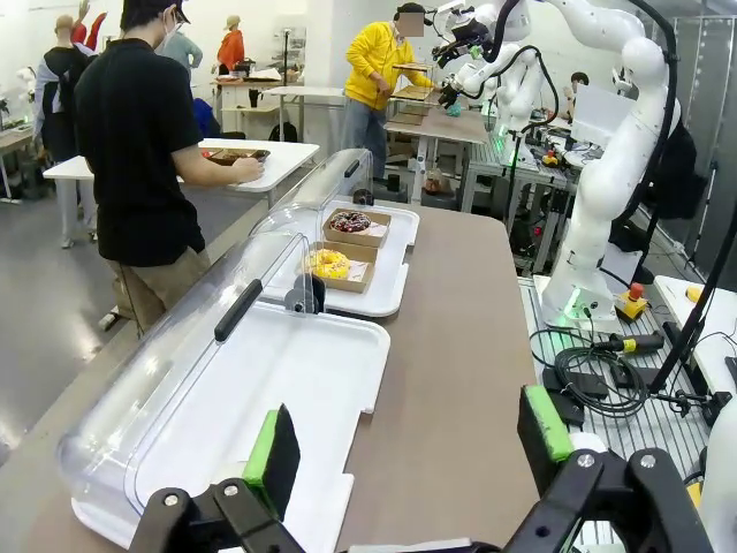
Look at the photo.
**What distance separates the person located at (x=133, y=143) from the camera (cm)? Number only.**
82.7

**What distance separates the yellow-iced donut located at (x=331, y=263) from the camera (cm)? Number only.**
79.4

**What distance separates the chocolate sprinkled donut located at (x=351, y=222) from the camera (cm)? Number only.**
94.4

**What distance separates the point at (x=696, y=439) from the camera (cm)? Number only.**
63.1

**What distance separates the point at (x=544, y=146) from the camera (cm)? Number only.**
263.0

